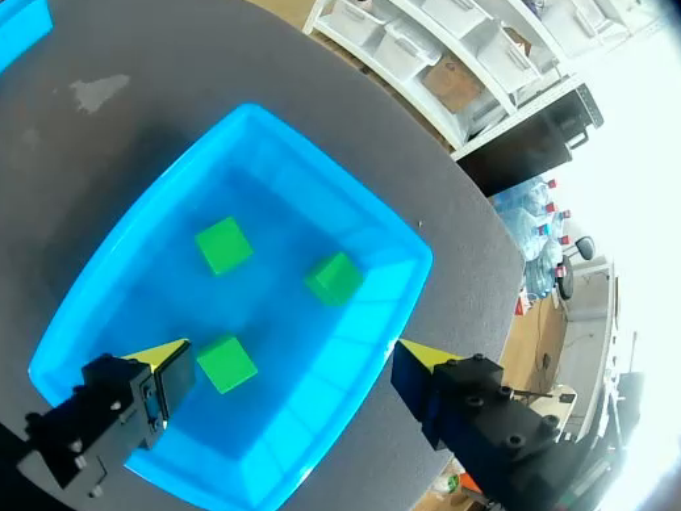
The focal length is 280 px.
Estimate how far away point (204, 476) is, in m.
0.128
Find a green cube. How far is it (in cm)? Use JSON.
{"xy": [222, 243], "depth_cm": 17.3}
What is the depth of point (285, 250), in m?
0.216
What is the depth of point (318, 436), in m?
0.136
